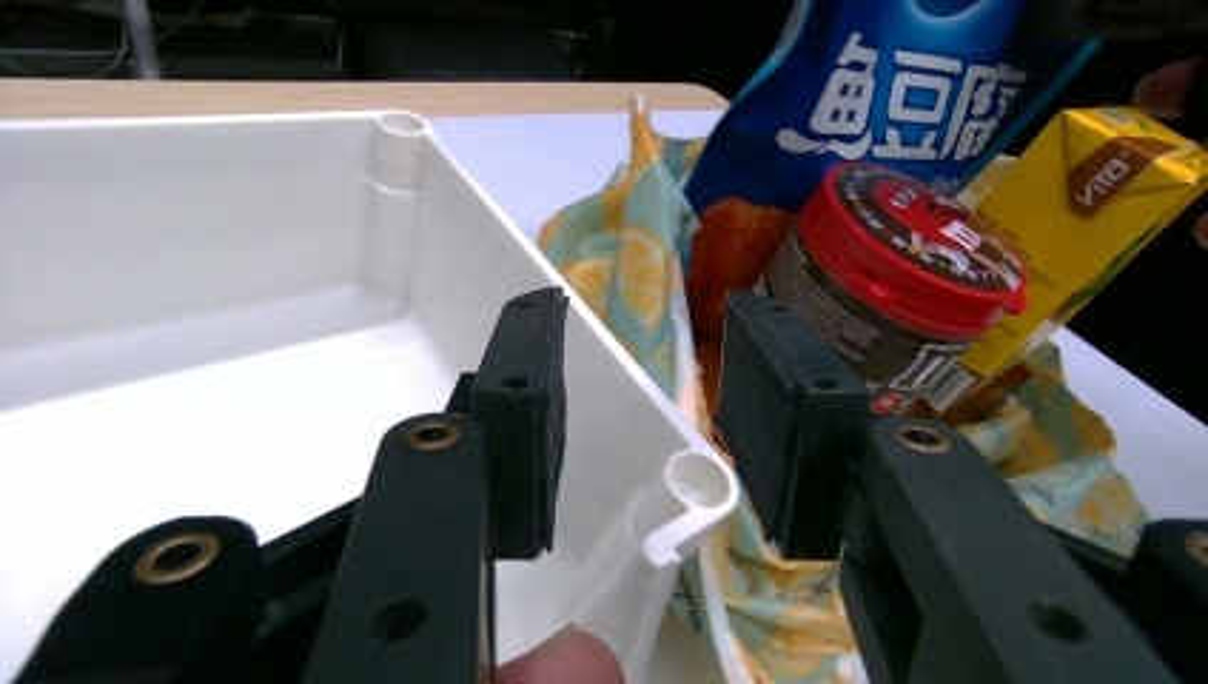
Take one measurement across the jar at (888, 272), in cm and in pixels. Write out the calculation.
True size: about 6.0 cm
Edges: (813, 193), (962, 350)
Size in pixels = sqrt((962 - 813)^2 + (350 - 193)^2) = 216 px
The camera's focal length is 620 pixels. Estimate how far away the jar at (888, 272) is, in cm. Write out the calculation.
Distance from the camera = focal length * true size / size in pixels = 620 * 6.0 / 216 = 17.2 cm
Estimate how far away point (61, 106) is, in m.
0.332
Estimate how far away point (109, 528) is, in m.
0.177
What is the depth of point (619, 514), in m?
0.182
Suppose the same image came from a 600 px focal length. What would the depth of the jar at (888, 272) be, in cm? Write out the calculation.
Distance from the camera = focal length * true size / size in pixels = 600 * 6.0 / 216 = 16.7 cm
